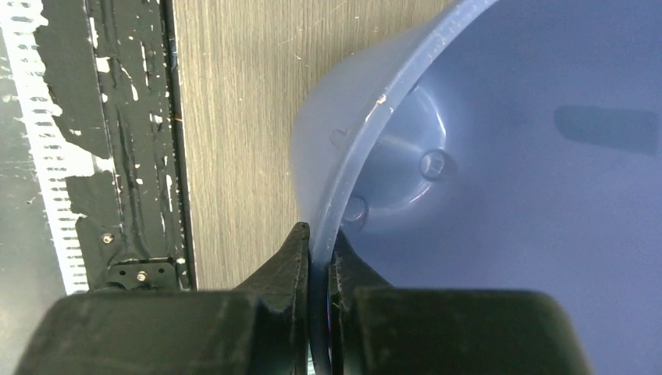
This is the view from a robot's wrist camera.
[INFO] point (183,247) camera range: 15 inches
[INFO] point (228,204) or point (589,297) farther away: point (228,204)
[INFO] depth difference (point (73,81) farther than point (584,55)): 5 inches
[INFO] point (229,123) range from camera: 14 inches
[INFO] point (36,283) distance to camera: 14 inches
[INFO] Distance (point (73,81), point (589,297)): 17 inches
